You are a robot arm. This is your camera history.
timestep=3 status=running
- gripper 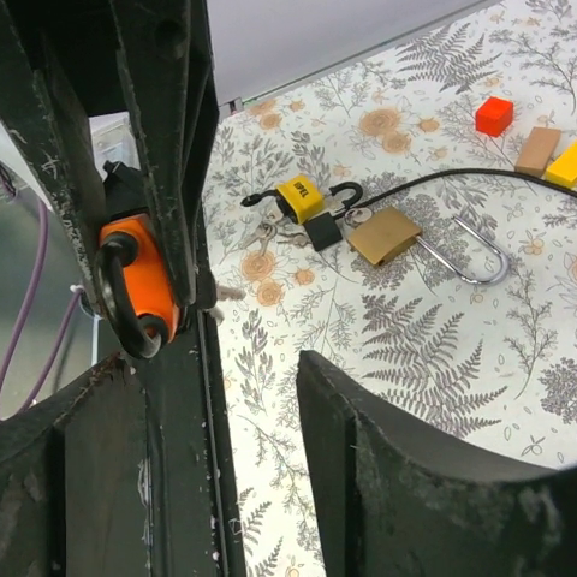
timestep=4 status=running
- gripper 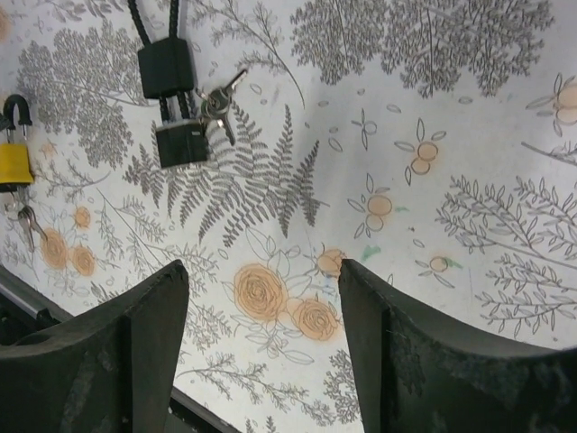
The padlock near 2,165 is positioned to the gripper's left.
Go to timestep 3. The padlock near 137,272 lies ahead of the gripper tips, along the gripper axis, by 1.1 inches.
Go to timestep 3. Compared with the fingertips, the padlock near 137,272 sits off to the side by 0.9 inches left.
